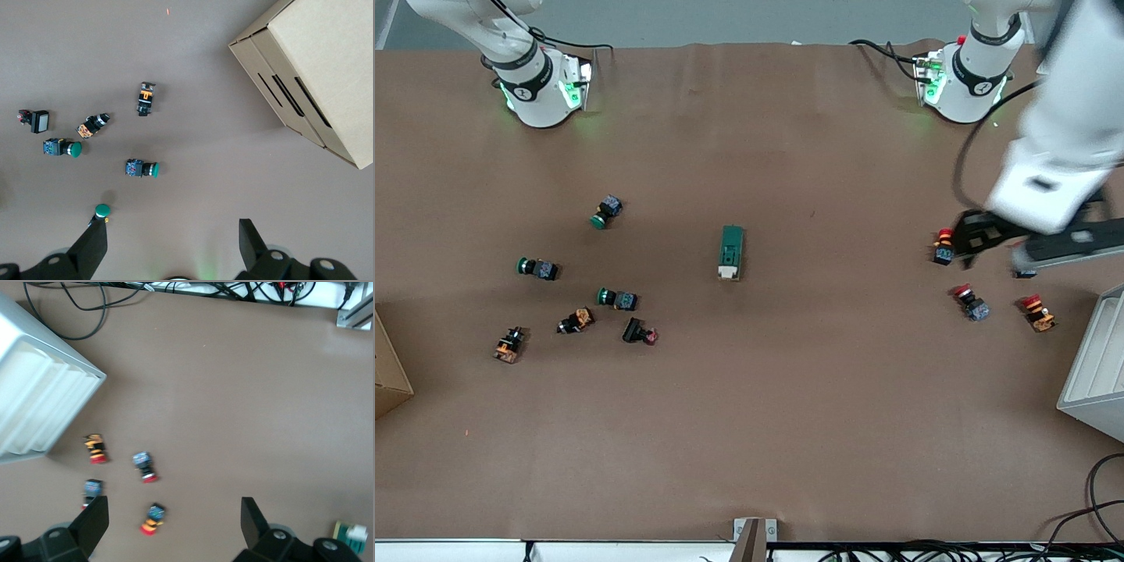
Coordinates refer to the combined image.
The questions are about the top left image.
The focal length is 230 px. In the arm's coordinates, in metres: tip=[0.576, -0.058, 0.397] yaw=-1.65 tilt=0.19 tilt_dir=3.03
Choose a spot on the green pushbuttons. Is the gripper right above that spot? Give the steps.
Green pushbuttons: at (142, 169)
Where the gripper would land: (182, 116)
Error right in the picture ≈ -0.102 m
Error up in the picture ≈ -0.127 m
Picture right, in the arm's axes = (cos(yaw), sin(yaw)) = (cos(-1.65), sin(-1.65)) = (-0.079, -0.997)
Picture up, in the arm's axes = (-sin(yaw), cos(yaw)) = (0.997, -0.079)
Move = error right × picture right + error up × picture up = -0.102 × (-0.079, -0.997) + (-0.127) × (0.997, -0.079) = (-0.119, 0.112) m
Target = tip + move = (0.576, -0.058) + (-0.119, 0.112) = (0.457, 0.054) m
Length of the move = √((-0.119)² + 0.112²) = 0.163 m
Lined up (within 0.02 m)? 0.163 ≥ 0.02, so no
